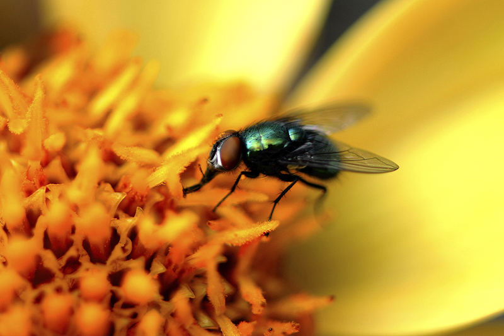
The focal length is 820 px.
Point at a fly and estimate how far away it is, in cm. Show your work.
Pixel: (292, 150)
Endpoints: (183, 190), (398, 166)
Span in pixels = sqrt((398 - 183)**2 + (190 - 166)**2) = 216 px
Actual span ~ 1.1 cm
Depth = focal length * actual span / span in pixels = 820 * 1.1 / 216 = 4.2 cm
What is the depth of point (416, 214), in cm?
4.5
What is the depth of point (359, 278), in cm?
4.4
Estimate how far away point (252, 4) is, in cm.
5.2
